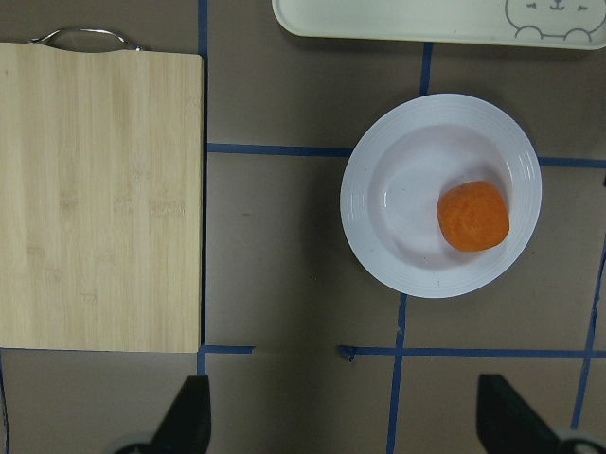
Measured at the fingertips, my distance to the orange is 34 centimeters.
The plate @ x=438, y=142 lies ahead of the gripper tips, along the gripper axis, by 34 centimeters.
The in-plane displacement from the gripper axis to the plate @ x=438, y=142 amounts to 13 centimeters to the right and 12 centimeters up.
